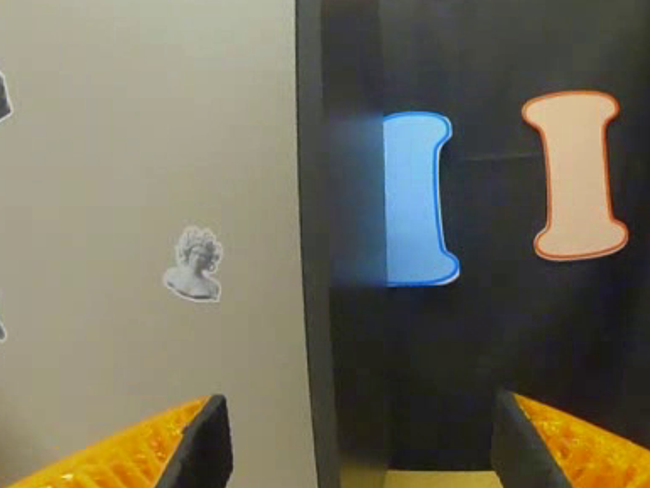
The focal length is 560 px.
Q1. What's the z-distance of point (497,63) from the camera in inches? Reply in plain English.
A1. It's roughly 30.8 inches from the lens.

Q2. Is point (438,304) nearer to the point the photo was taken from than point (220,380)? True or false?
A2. false

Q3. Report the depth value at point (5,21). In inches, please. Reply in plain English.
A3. Around 13.4 inches.

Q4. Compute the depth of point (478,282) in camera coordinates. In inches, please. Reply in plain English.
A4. Estimated at 33.1 inches.

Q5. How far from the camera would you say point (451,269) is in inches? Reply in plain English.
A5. Roughly 31.4 inches.

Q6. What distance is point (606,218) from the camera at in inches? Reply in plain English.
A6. I'd estimate 30.9 inches.

